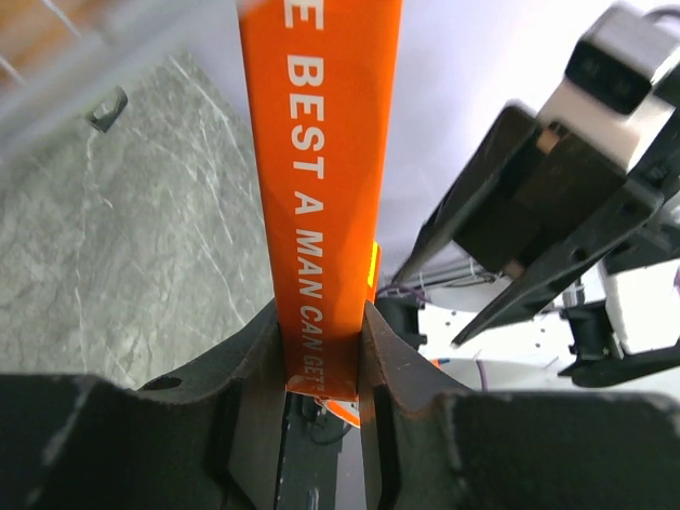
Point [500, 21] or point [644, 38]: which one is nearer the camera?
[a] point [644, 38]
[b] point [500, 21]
a
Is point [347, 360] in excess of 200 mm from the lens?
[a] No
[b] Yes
a
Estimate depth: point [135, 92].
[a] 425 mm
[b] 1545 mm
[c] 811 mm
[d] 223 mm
a
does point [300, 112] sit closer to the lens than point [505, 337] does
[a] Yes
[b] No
a
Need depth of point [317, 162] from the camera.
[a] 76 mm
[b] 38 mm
a
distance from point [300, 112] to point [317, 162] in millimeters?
10 mm
